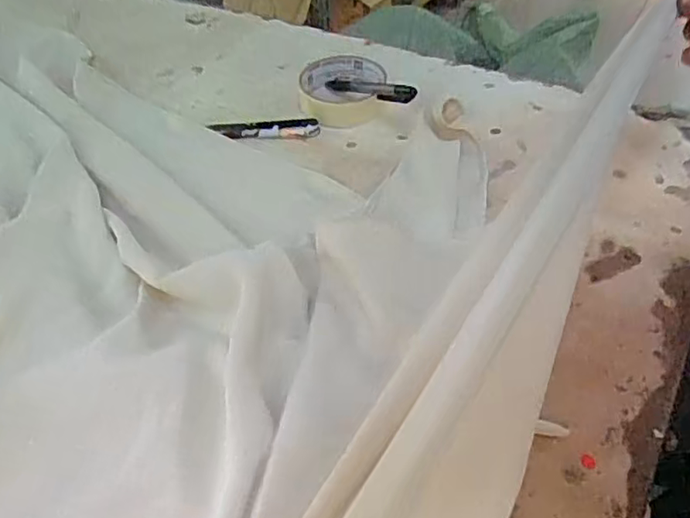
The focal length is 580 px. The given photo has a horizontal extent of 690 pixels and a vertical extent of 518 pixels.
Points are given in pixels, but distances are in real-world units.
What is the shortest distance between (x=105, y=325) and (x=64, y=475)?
0.09m

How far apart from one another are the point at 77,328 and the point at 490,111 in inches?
14.31

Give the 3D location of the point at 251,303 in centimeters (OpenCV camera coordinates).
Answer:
(-5.5, 2.7, 35.0)

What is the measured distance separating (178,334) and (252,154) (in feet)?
0.70

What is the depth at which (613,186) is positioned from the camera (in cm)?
44.1

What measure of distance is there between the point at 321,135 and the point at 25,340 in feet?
0.94

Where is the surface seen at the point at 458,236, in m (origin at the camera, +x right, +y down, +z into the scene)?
(0.079, -0.015, 0.401)

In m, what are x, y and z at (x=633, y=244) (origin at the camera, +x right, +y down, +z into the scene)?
(0.207, -0.011, 0.406)

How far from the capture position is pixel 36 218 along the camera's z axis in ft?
1.49

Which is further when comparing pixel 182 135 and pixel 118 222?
pixel 182 135

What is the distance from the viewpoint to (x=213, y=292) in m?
0.36

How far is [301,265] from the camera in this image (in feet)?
1.26

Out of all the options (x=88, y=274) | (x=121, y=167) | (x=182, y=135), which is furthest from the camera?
(x=182, y=135)

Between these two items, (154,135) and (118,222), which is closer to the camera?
(118,222)

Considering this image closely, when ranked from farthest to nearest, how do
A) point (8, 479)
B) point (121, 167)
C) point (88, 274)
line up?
point (121, 167) → point (88, 274) → point (8, 479)

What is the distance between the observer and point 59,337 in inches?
14.08

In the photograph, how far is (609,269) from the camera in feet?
1.29

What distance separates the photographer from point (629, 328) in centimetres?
35.7

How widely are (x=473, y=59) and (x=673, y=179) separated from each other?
0.68 meters

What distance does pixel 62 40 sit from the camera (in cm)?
66.5

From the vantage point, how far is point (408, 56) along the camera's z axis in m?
0.60

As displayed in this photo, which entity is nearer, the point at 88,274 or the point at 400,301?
the point at 400,301

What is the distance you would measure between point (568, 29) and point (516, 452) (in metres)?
0.81
